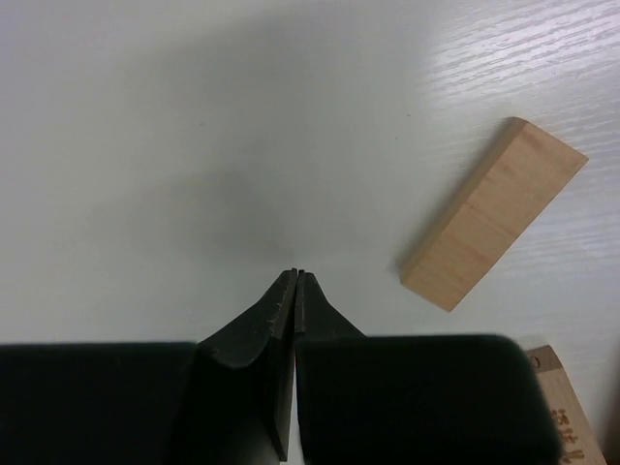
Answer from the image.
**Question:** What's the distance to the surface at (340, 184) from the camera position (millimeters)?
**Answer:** That's 158 mm.

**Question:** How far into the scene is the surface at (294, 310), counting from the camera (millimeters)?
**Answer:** Somewhere near 115 mm.

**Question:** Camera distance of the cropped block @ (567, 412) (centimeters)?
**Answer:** I'd estimate 16.3 cm.

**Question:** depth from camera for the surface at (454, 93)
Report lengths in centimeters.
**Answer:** Somewhere near 13.7 cm.

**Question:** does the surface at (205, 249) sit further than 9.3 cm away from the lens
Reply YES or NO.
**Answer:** YES

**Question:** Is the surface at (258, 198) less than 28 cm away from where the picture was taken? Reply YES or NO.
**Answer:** YES

